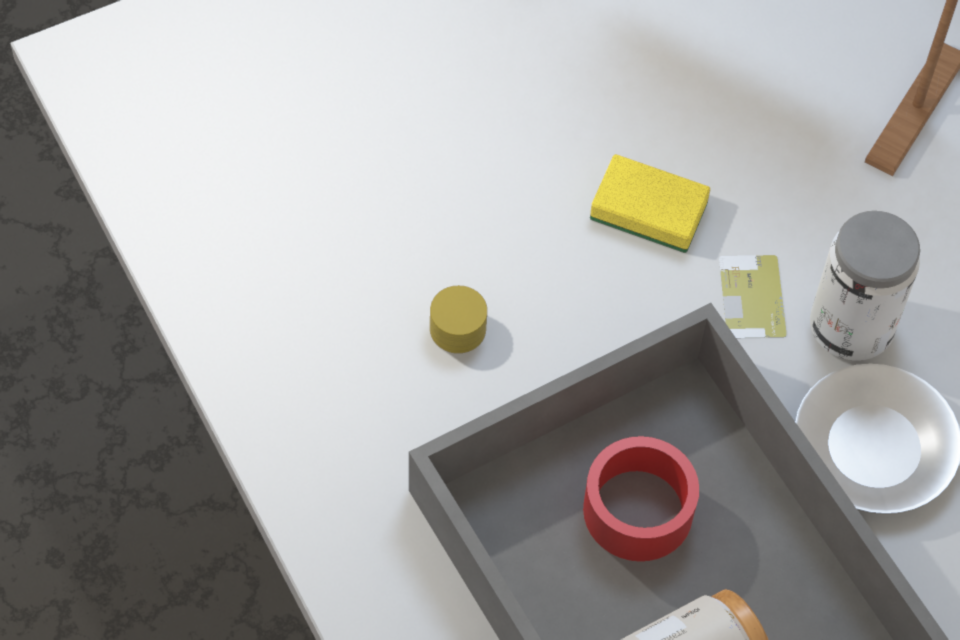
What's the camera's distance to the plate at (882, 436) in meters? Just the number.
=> 2.09
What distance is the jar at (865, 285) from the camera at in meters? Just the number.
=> 2.03
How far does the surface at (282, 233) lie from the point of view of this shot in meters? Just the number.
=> 2.18
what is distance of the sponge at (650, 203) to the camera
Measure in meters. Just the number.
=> 2.18
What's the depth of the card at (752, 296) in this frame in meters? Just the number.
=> 2.16
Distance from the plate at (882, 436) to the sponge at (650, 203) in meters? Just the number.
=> 0.30
